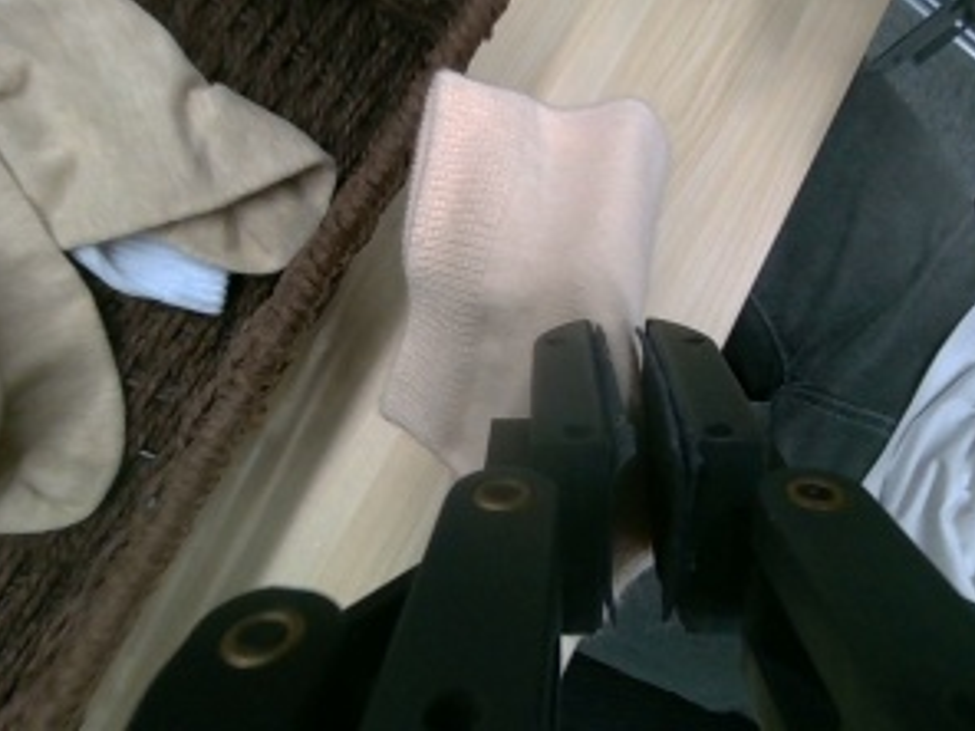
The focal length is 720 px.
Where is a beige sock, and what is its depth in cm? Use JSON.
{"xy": [139, 149], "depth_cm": 22.5}
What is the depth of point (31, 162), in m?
0.224
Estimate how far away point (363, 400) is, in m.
0.275
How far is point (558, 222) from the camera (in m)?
0.124
